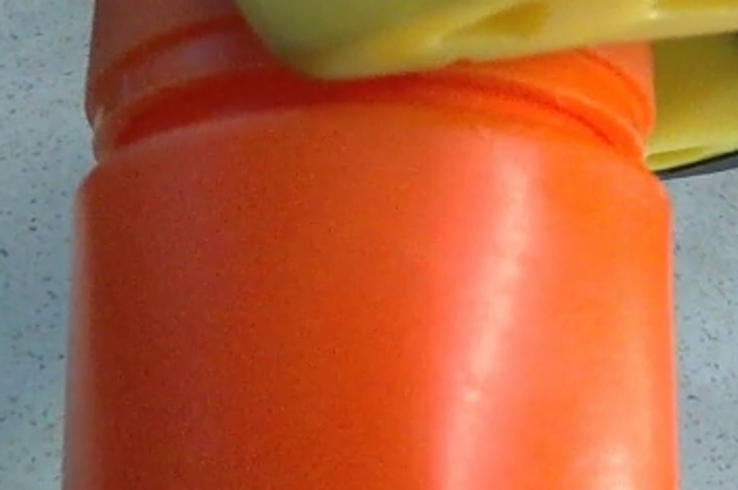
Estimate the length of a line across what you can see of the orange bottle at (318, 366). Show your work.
Actual size ≈ 4.7 cm
Edges: (72, 359), (674, 377)
Apparent size = √((674 - 72)² + (377 - 359)²) = 602 px
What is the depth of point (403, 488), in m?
0.05
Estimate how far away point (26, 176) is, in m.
0.41
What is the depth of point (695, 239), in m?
0.48
